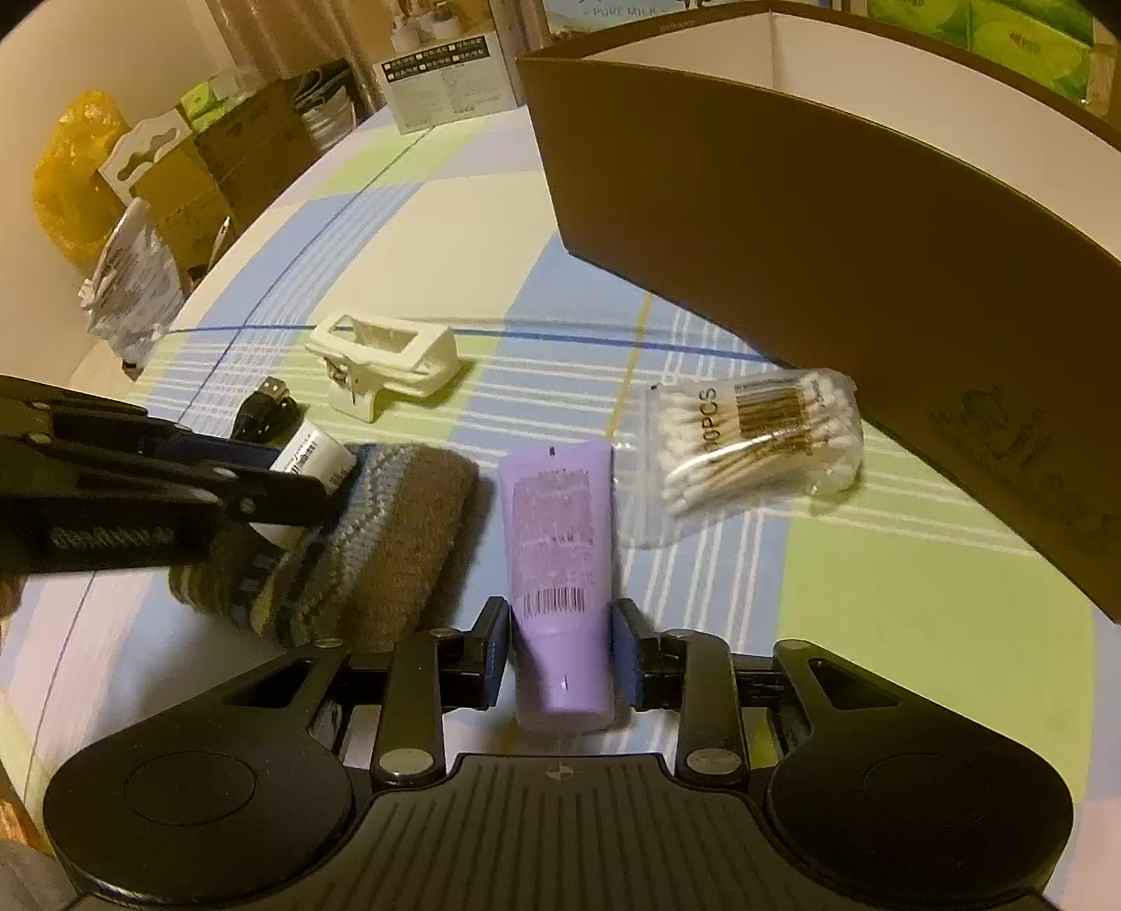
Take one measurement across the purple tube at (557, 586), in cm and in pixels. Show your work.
Actual size ≈ 2.9 cm
Edges: (509, 587), (611, 586)
Size in the image = √((611 − 509)² + (587 − 586)²) = 102 px
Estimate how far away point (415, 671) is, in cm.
8.1
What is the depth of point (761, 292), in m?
0.19
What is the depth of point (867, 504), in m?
0.17
